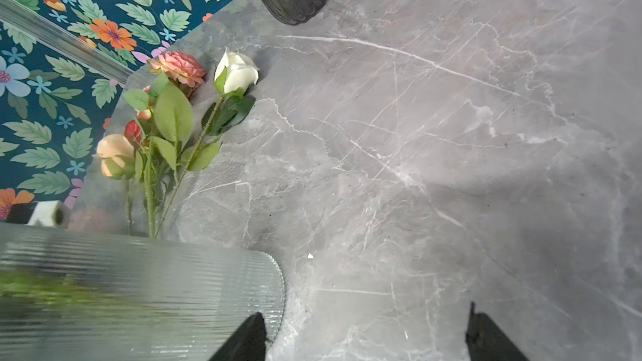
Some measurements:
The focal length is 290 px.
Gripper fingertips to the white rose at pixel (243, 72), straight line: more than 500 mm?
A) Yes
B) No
B
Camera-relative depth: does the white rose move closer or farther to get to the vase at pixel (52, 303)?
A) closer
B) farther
A
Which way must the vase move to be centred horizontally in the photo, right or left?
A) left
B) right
B
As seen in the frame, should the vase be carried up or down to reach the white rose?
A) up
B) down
A
